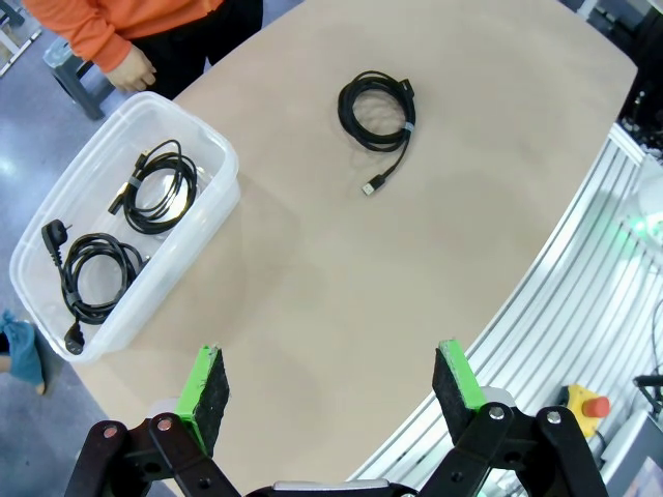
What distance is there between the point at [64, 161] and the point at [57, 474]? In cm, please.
The distance is about 159.7 cm.

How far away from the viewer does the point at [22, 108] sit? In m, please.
Approximately 1.706 m.

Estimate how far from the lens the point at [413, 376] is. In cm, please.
Roughly 45.4 cm from the viewpoint.

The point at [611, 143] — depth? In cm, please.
67.8 cm.

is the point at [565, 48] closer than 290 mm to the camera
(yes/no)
no

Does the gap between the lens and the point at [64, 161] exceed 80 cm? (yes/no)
yes

